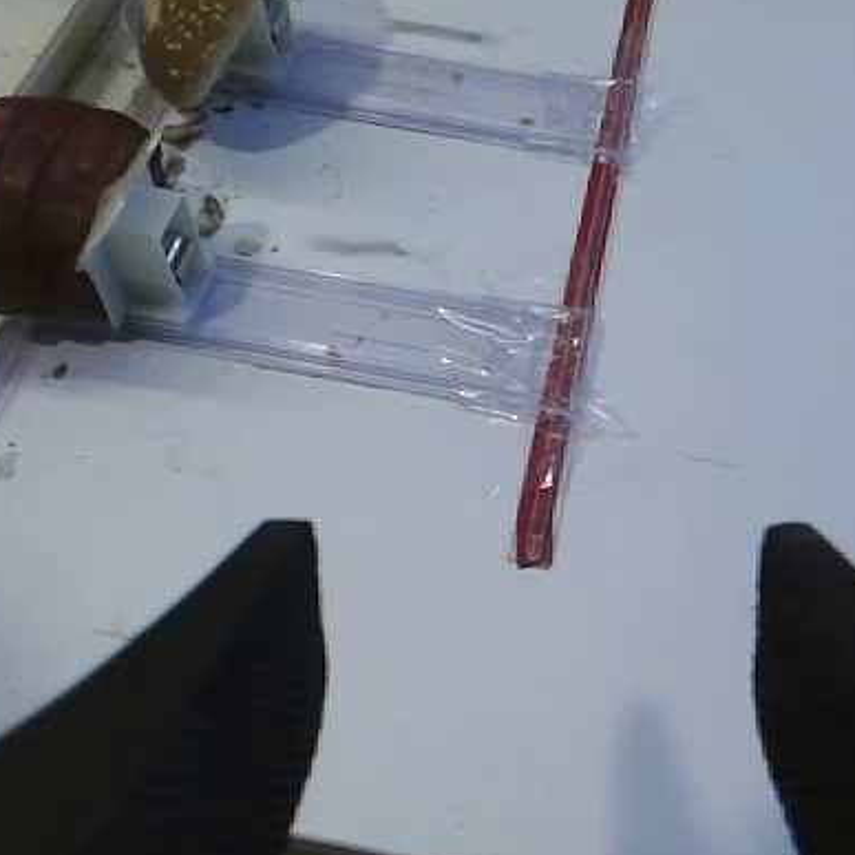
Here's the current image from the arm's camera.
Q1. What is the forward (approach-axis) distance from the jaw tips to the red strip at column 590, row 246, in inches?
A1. 9.8 in

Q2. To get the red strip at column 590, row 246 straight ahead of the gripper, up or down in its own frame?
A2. down

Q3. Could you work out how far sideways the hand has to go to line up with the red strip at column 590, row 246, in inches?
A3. 0.7 in right

